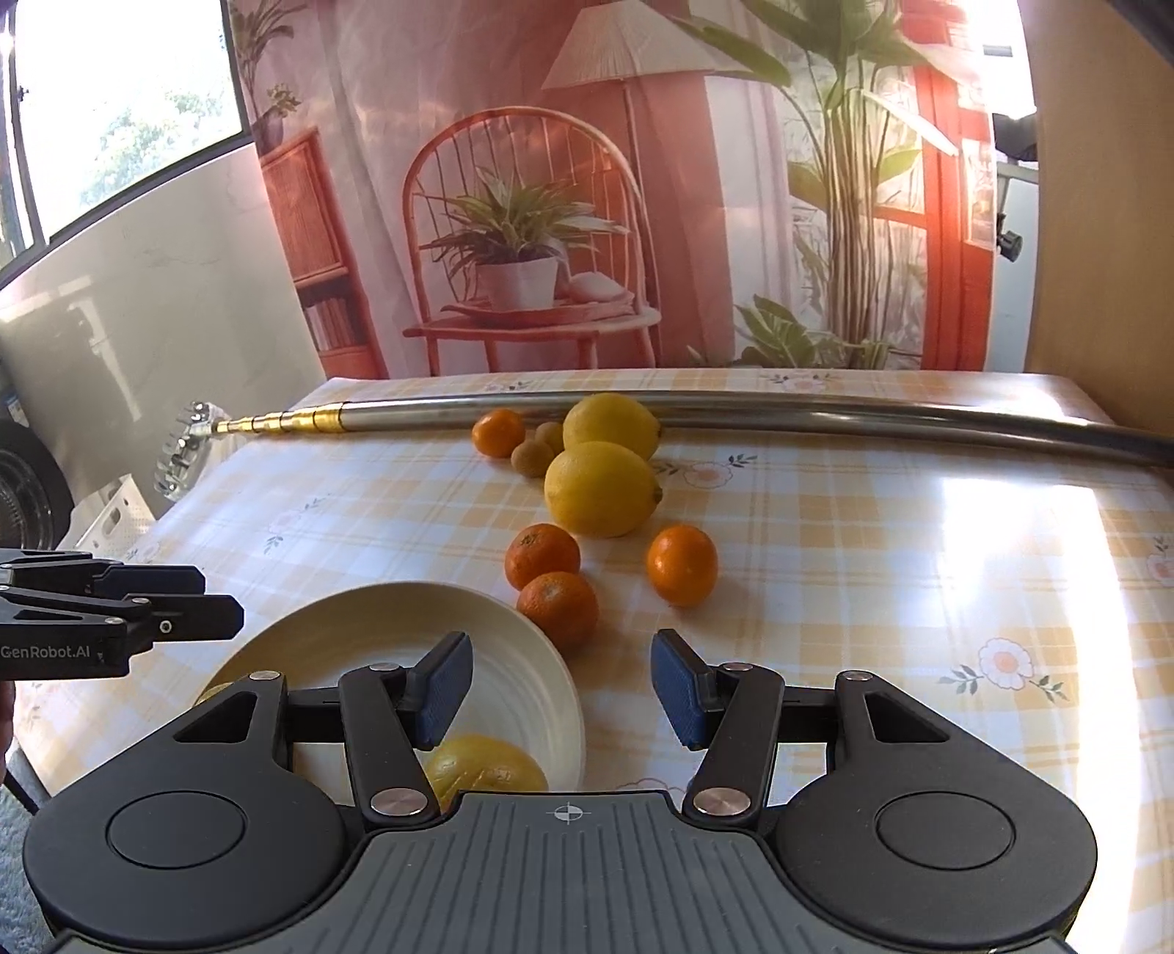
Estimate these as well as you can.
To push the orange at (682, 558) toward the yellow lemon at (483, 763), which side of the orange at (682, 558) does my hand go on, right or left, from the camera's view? right
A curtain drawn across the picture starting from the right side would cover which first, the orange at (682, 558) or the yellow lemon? the orange
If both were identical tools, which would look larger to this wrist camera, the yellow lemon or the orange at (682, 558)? the yellow lemon
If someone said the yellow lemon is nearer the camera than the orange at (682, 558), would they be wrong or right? right
